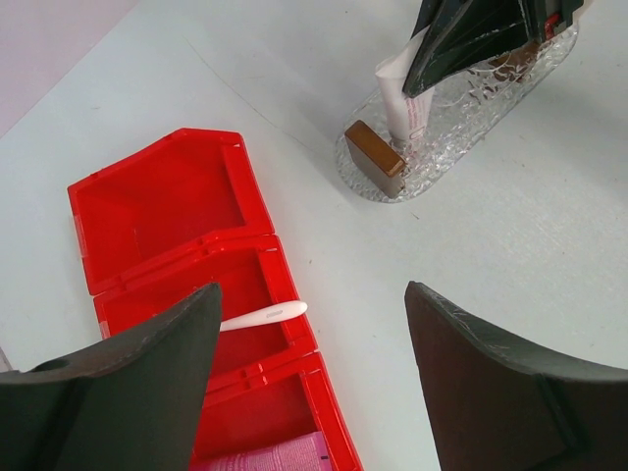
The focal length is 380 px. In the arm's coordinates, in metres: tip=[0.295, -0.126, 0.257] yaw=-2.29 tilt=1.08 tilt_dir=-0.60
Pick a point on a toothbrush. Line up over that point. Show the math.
Toothbrush: pixel (285, 311)
Spot straight below the gripper: (370, 299)
Gap right in the image ≈ -0.072 m
Gap up in the image ≈ -0.011 m
Image right, in the arm's axes = (cos(yaw), sin(yaw)) = (cos(-2.29), sin(-2.29)) = (-0.659, -0.752)
Image up, in the arm's axes = (-sin(yaw), cos(yaw)) = (0.752, -0.659)
Move = gap right × image right + gap up × image up = -0.072 × (-0.659, -0.752) + (-0.011) × (0.752, -0.659) = (0.039, 0.061) m
New position = tip + move = (0.295, -0.126) + (0.039, 0.061) = (0.334, -0.065) m
Distance to move = √(0.039² + 0.061²) = 0.072 m
Lined up to begin with (within 0.02 m)? 0.072 ≥ 0.02, so no
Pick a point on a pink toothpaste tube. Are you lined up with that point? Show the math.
Pink toothpaste tube: pixel (304, 453)
Spot straight below the gripper: (370, 299)
Gap right in the image ≈ -0.057 m
Gap up in the image ≈ -0.134 m
Image right, in the arm's axes = (cos(yaw), sin(yaw)) = (cos(-2.29), sin(-2.29)) = (-0.659, -0.752)
Image up, in the arm's axes = (-sin(yaw), cos(yaw)) = (0.752, -0.659)
Move = gap right × image right + gap up × image up = -0.057 × (-0.659, -0.752) + (-0.134) × (0.752, -0.659) = (-0.063, 0.131) m
New position = tip + move = (0.295, -0.126) + (-0.063, 0.131) = (0.232, 0.005) m
Distance to move = √((-0.063)² + 0.131²) = 0.145 m
Lined up (within 0.02 m)? 0.145 ≥ 0.02, so no
